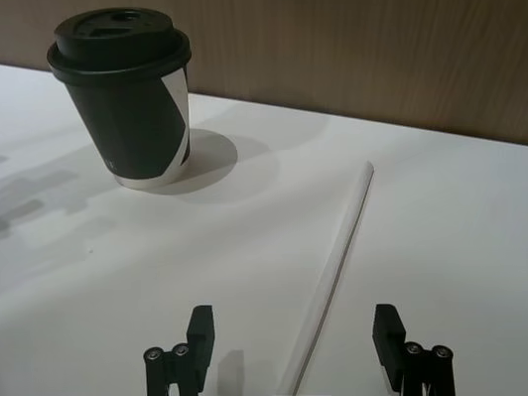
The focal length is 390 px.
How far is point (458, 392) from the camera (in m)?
0.187
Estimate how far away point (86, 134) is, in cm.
35.5
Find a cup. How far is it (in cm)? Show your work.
Location: (119, 60)
Edge pixels: (71, 98), (187, 98)
Size in pixels = 187 - 71 = 116 px
Real size ≈ 7.1 cm
Depth = focal length * real size / size in pixels = 390 * 7.1 / 116 = 23.9 cm
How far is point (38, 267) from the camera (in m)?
0.243
